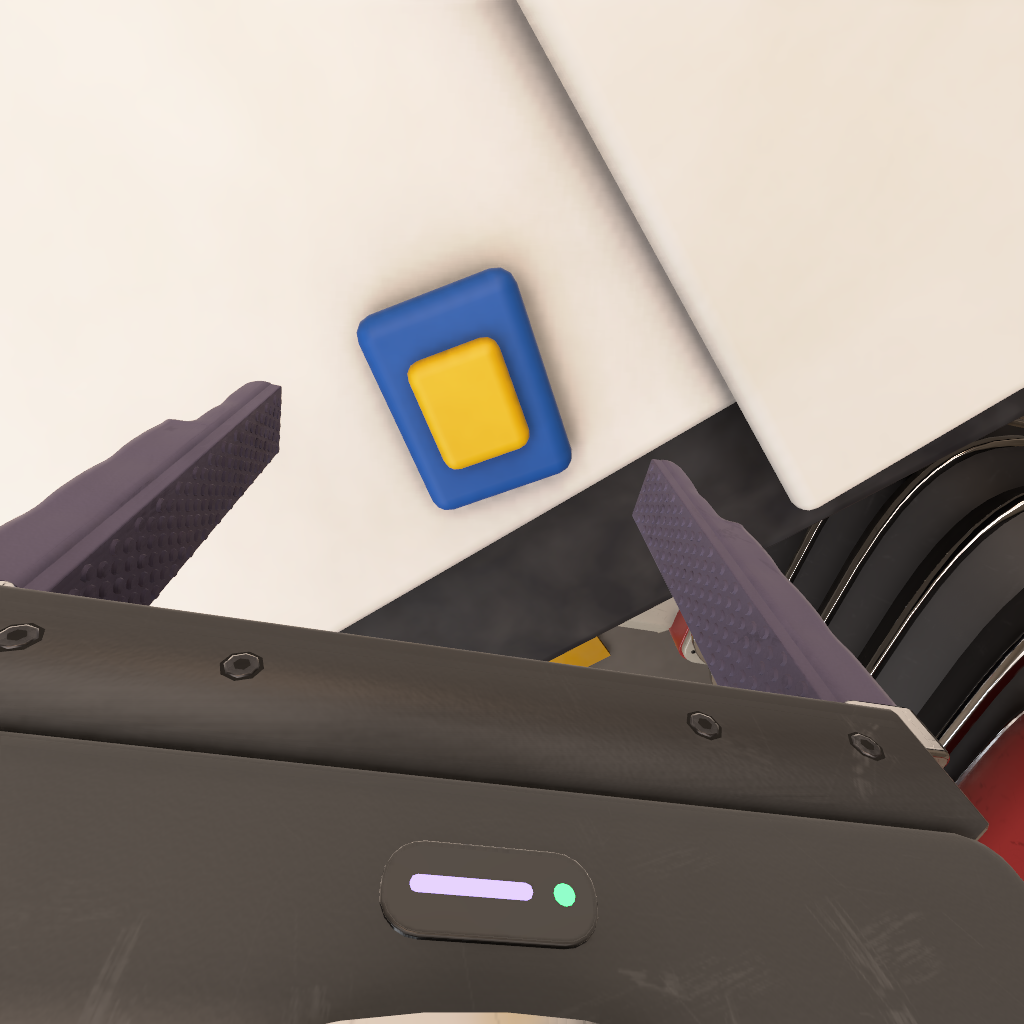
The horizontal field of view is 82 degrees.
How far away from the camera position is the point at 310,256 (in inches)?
9.25

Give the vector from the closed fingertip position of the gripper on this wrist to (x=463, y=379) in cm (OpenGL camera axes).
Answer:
(-0.4, 3.3, -2.8)

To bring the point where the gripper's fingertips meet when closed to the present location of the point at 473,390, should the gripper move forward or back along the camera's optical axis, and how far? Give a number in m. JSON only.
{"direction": "forward", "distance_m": 0.031}

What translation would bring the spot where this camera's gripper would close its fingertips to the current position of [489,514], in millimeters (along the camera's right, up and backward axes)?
(4, -22, -86)

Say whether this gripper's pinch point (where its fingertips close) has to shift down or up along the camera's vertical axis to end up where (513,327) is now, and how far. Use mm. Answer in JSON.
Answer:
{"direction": "up", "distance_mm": 54}

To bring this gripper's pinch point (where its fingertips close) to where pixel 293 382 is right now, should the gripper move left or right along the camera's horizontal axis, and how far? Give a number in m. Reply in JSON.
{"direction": "left", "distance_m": 0.081}

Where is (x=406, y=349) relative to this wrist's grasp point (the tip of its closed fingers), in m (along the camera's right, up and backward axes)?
(-0.028, 0.046, -0.029)

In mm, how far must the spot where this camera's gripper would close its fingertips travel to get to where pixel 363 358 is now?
83

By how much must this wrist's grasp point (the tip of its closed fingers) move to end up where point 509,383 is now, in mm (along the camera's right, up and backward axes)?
(14, 33, -33)

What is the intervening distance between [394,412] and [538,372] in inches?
2.51

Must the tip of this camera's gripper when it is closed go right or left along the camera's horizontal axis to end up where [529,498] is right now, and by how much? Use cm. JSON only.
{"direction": "right", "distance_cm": 2.4}

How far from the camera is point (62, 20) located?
19.8 cm

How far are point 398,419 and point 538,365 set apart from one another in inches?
2.53

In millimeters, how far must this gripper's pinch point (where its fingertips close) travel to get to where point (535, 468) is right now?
62

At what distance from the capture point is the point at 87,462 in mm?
270

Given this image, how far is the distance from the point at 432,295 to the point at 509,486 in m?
0.088

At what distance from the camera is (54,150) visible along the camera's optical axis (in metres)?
0.214

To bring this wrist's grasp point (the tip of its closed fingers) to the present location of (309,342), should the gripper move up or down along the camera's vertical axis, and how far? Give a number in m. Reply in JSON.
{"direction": "up", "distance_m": 0.052}

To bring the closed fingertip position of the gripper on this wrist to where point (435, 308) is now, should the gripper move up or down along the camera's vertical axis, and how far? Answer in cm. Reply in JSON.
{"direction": "up", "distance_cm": 6.0}

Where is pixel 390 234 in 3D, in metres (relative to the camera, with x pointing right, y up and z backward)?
(-0.049, 0.111, -0.233)
